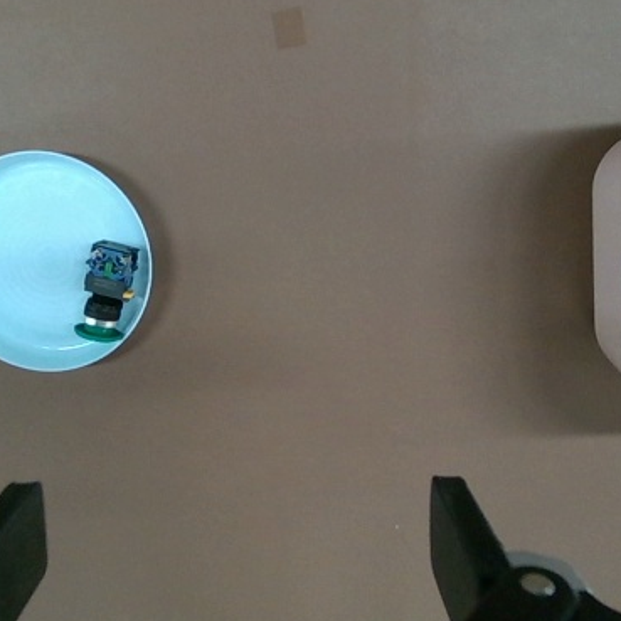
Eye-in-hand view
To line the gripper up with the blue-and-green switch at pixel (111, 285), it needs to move 12.7 centimetres left.
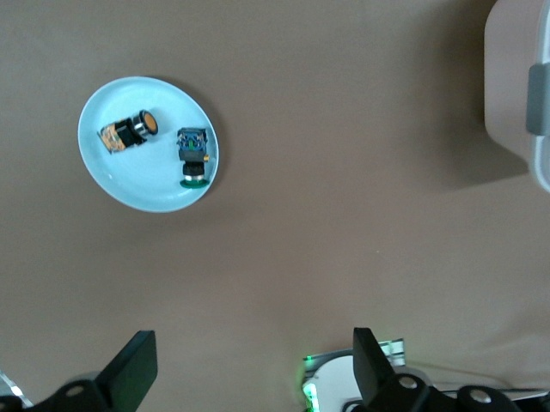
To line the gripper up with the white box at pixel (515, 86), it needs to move 25.1 centimetres right.
